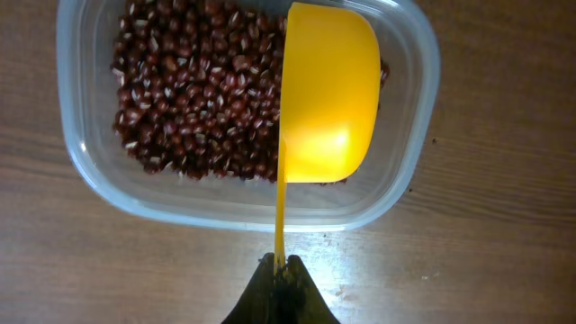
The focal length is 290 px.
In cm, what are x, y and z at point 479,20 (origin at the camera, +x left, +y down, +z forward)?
(-13.7, -10.0, 20.4)

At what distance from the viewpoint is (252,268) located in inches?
9.38

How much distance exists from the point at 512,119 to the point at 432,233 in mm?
112

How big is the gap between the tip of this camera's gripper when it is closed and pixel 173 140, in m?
0.097

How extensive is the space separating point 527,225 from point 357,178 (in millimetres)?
176

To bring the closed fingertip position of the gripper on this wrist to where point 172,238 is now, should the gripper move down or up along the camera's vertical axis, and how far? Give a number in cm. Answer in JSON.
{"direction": "down", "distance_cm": 2.3}

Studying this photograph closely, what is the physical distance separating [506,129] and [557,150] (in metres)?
0.057

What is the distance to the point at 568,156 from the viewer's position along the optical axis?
0.248 metres

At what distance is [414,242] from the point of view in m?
0.253

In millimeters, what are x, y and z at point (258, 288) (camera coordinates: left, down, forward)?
(6, 30, 69)

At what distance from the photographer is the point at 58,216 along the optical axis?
204mm

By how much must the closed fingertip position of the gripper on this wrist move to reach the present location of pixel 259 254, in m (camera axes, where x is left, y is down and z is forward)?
(0.021, 0.040, 0.140)

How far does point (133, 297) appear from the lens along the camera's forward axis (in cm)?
23.2

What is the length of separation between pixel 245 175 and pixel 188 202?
0.065m

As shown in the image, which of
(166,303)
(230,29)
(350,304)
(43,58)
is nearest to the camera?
(230,29)

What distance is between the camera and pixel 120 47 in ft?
0.429

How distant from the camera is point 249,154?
175mm

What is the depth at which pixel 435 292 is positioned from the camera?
0.896 ft

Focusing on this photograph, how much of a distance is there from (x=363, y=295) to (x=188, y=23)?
0.253 metres

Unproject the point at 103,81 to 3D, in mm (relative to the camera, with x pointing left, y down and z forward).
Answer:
(82, -36, 130)

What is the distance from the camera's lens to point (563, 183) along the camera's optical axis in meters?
0.256

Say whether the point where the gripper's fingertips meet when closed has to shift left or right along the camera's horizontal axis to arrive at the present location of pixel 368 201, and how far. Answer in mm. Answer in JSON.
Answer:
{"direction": "right", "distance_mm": 67}

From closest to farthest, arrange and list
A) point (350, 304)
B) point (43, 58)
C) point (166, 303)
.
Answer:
point (43, 58) → point (166, 303) → point (350, 304)

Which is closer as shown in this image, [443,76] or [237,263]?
[443,76]

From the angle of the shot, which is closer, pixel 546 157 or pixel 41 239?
pixel 41 239

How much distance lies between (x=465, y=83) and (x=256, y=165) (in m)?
0.168

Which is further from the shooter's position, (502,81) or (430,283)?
(430,283)
